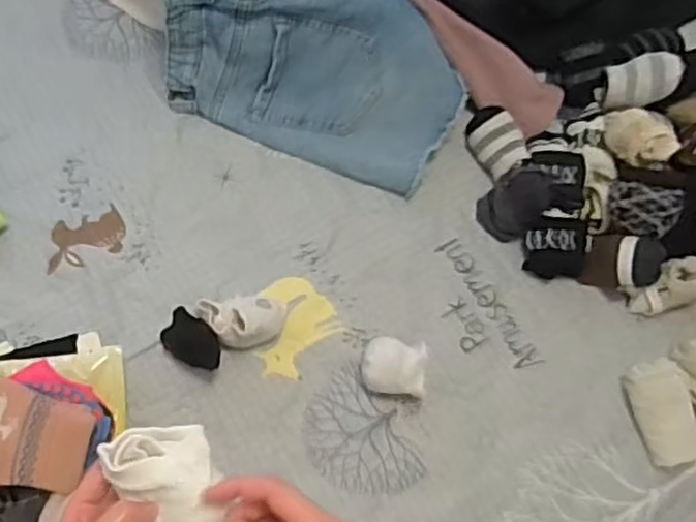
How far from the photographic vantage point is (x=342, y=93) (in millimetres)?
861

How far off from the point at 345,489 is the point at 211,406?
16.8 centimetres

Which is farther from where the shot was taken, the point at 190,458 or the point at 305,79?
the point at 305,79

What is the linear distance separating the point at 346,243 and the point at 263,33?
10.09 inches

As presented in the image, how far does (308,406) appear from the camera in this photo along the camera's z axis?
0.78m

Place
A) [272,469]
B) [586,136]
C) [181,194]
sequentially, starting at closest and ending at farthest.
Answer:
[272,469]
[181,194]
[586,136]

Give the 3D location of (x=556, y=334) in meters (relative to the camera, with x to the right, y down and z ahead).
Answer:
(0.230, 0.087, 0.864)

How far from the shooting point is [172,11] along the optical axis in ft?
2.54

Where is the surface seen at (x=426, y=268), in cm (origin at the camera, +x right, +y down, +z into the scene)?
(8.5, 1.1, 85.7)

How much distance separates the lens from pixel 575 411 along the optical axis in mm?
830

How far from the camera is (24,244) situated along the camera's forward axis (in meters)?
0.78

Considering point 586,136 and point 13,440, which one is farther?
point 586,136

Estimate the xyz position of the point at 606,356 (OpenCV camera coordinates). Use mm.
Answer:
(283, 111, 860)

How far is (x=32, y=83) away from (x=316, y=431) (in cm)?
54.6

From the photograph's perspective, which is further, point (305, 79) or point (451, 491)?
point (305, 79)

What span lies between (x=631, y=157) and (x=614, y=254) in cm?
11.0

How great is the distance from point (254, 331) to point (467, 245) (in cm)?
29.1

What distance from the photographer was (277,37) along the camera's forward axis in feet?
2.69

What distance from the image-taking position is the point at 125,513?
0.38 meters

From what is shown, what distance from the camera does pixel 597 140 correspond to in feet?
2.98

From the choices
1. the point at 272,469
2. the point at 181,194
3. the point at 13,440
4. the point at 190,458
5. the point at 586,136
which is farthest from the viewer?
the point at 586,136

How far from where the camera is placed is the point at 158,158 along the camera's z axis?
2.764 feet

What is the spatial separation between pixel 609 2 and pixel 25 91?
0.74 m
